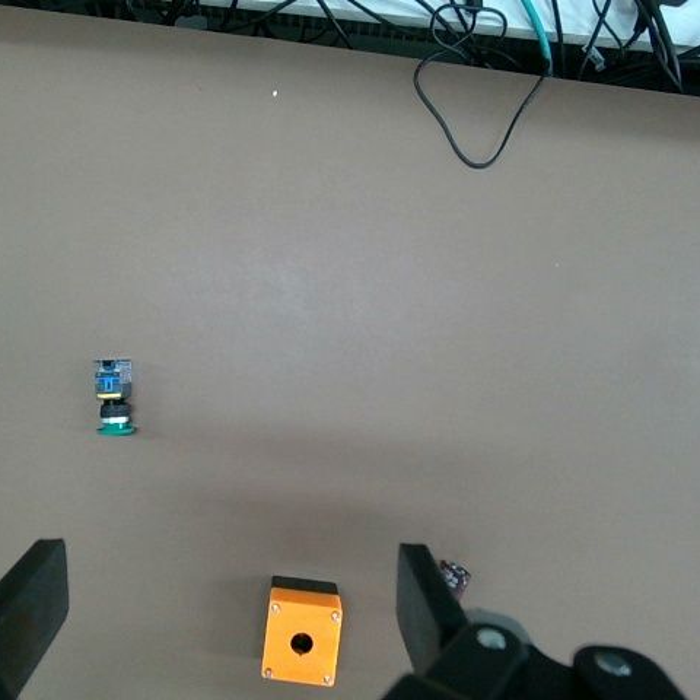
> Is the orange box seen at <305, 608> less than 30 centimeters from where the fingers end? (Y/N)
N
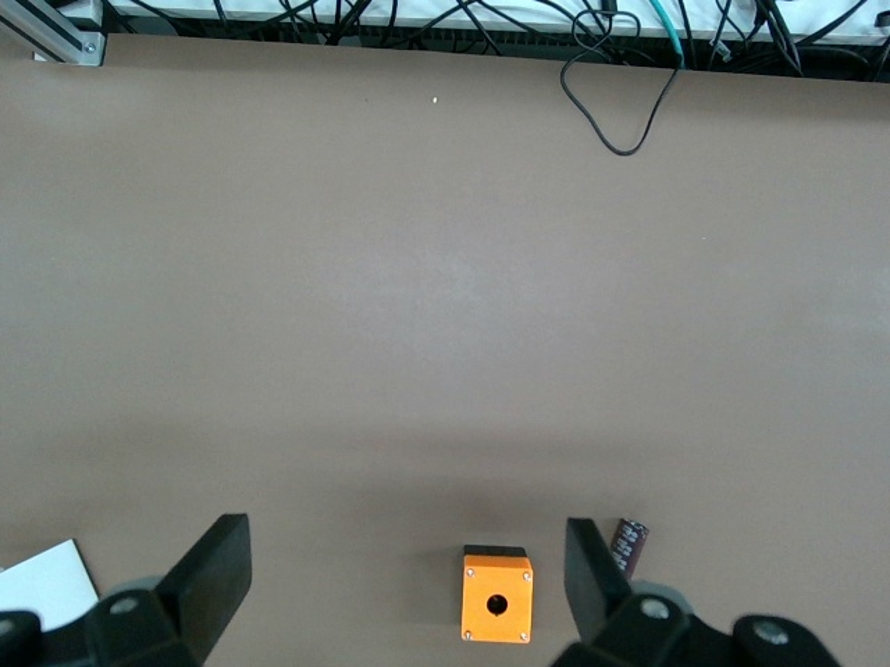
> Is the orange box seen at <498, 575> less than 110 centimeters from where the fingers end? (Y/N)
Y
